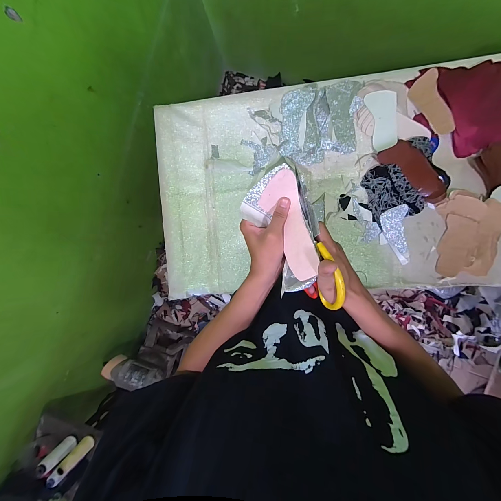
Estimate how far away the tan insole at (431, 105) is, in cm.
61.5
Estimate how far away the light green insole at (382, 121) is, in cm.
62.4
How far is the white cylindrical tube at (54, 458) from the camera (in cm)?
77.8
